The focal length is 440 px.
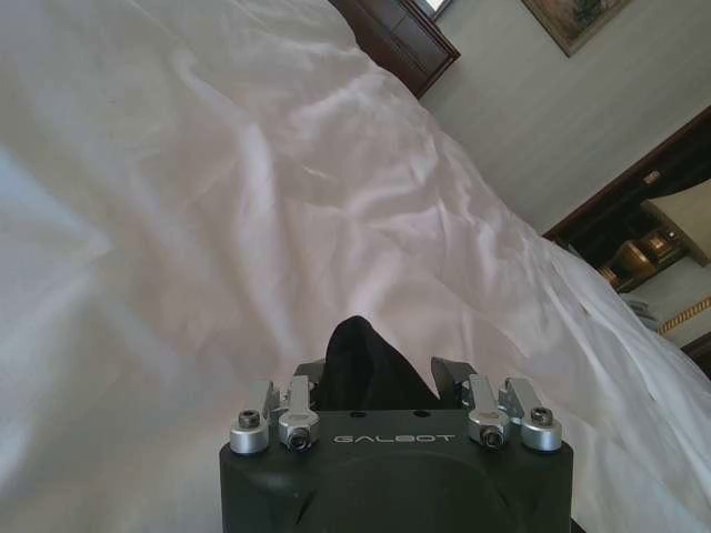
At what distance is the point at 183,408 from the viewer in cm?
15.0

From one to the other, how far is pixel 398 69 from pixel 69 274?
281.4 centimetres

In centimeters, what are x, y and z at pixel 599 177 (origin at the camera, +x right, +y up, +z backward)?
(181.6, 71.5, -326.4)

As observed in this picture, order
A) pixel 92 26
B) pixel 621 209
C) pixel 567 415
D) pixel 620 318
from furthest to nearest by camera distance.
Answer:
pixel 621 209
pixel 620 318
pixel 567 415
pixel 92 26

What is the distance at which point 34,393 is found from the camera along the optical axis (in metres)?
0.116

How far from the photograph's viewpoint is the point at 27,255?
0.138 metres

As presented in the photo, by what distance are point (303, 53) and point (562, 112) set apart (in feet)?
9.907

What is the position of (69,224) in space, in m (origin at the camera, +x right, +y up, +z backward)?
(-0.104, 0.017, -0.156)

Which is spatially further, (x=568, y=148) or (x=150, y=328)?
(x=568, y=148)

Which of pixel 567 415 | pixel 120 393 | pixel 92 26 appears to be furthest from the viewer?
pixel 567 415

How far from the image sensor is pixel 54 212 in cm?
15.4

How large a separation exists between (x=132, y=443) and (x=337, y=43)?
101.5 centimetres

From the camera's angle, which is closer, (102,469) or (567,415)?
(102,469)

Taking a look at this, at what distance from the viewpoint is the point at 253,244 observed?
0.240m

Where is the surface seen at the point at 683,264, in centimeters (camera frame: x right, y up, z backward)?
(173.1, 3.9, -230.1)

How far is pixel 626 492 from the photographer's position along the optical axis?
420 millimetres

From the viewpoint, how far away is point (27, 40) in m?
0.187

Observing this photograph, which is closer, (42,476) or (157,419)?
(42,476)

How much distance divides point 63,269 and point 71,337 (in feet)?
0.085

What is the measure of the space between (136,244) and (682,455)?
32.98 inches

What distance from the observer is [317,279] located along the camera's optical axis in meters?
0.267

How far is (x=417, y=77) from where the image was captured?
2.663 metres

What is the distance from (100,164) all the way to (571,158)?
3575 millimetres
